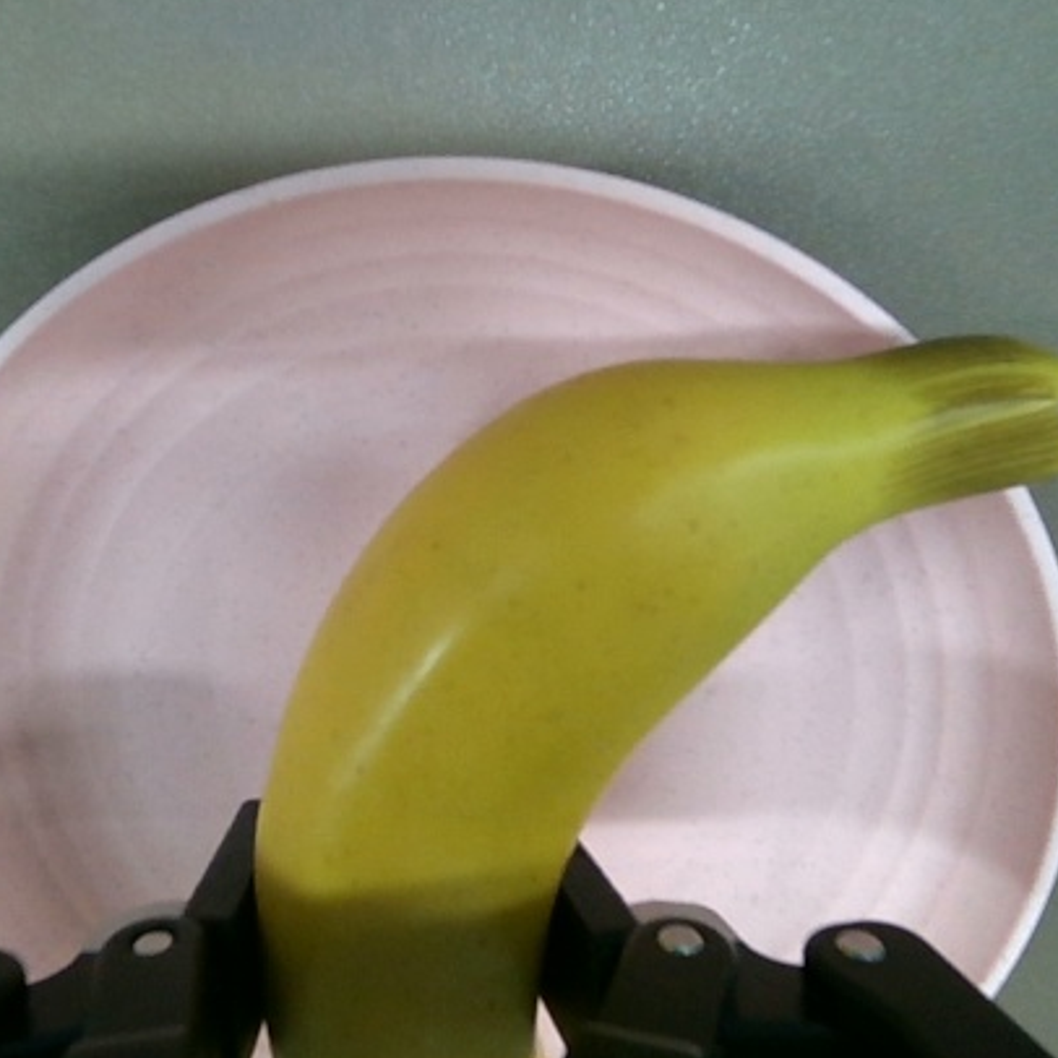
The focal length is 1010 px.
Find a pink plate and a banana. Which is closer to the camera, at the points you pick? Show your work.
Pink plate: at (134, 509), depth ≈ 17.3 cm
Banana: at (608, 535), depth ≈ 10.6 cm
Comparison: 10.6 < 17.3
Closer to the camera: banana
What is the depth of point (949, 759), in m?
0.168
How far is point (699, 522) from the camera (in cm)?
10.8
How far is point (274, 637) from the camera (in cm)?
17.9
